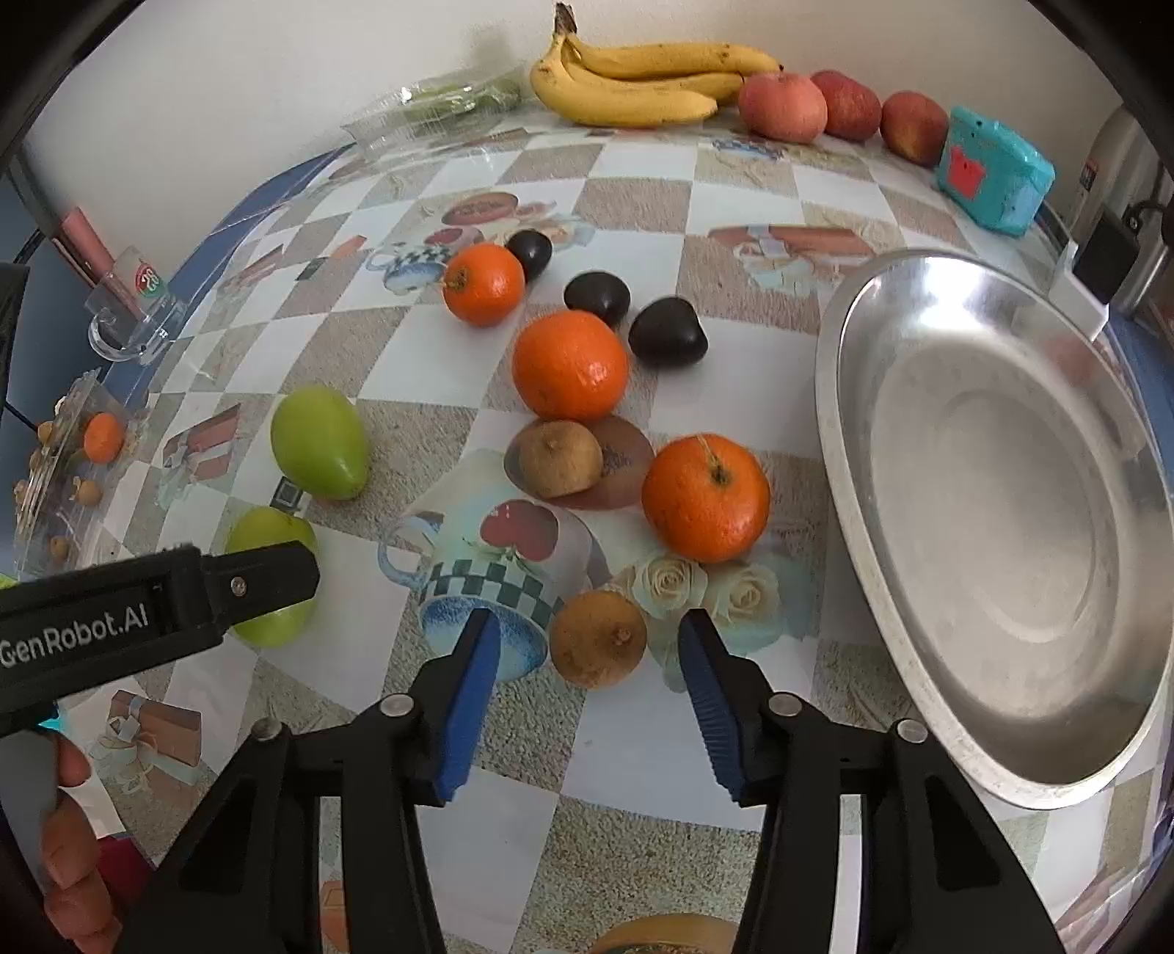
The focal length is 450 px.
Would the small brown fruit @ column 599, row 637 make it through a 40 mm-wide passage? Reply YES or NO.
YES
Please report the distance between the lens and the small brown fruit @ column 599, row 637. Report lengths in mm. Roughly is fine.
110 mm
